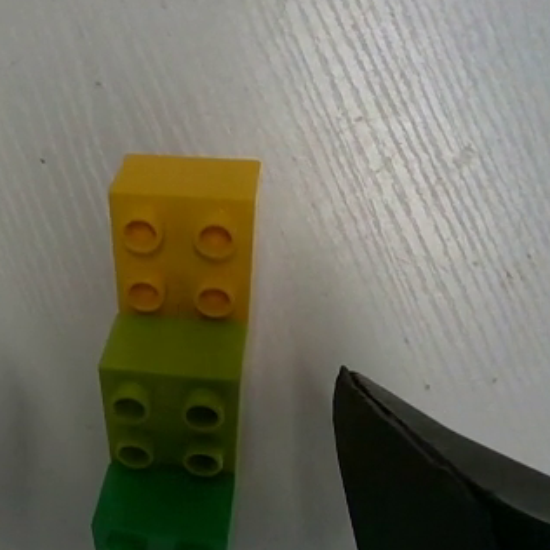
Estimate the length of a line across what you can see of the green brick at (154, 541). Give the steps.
True size ~ 3.1 cm
Edge pixels: (93, 536), (226, 547)
Apparent size = sqrt((226 - 93)**2 + (547 - 536)**2) = 133 px
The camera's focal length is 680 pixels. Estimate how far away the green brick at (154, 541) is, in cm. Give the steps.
Depth = focal length * true size / apparent size = 680 * 3.1 / 133 = 15.8 cm
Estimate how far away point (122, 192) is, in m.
0.145
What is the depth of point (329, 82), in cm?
18.1
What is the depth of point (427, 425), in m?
0.114
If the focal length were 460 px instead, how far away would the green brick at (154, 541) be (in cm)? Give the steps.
Depth = focal length * true size / apparent size = 460 * 3.1 / 133 = 10.7 cm
